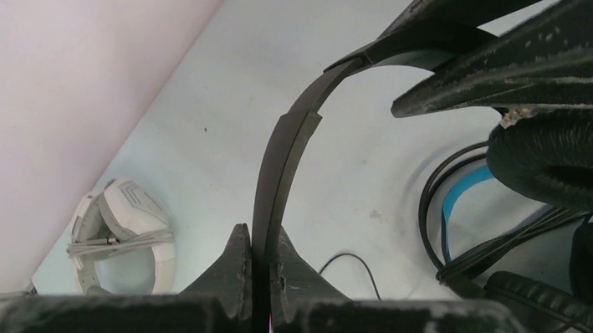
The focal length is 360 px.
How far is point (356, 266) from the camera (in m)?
0.45
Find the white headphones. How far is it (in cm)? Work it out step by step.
Position in the image: (120, 223)
Opposite edges: (72, 237), (172, 235)
Apparent size = √((172 - 72)² + (237 - 235)²) = 100 px
Actual size ≈ 15.1 cm
Distance = focal length · actual size / apparent size = 360 · 15.1 / 100 = 54.4 cm
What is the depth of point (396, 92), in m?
0.47
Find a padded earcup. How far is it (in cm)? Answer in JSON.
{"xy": [554, 155], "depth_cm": 14.0}
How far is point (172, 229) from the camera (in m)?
0.58
